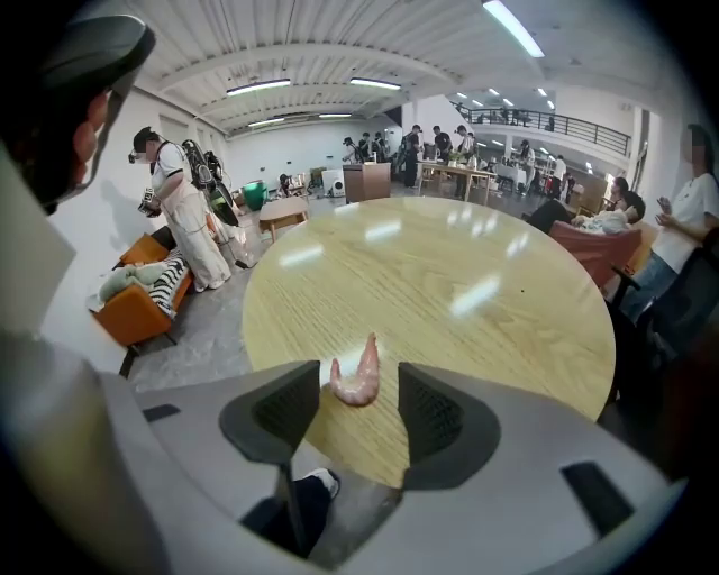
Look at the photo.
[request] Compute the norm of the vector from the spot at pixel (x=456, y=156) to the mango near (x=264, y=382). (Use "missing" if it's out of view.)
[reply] missing
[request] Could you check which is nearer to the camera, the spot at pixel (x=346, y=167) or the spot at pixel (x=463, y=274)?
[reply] Looking at the spot at pixel (x=346, y=167) and the spot at pixel (x=463, y=274), the camera sits closer to the spot at pixel (x=463, y=274).
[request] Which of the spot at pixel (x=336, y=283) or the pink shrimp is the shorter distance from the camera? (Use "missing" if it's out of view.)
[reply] Of the spot at pixel (x=336, y=283) and the pink shrimp, the shallower in depth is the pink shrimp.
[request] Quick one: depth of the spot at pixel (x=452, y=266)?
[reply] Measured from the camera, the spot at pixel (x=452, y=266) is 20.7 cm away.
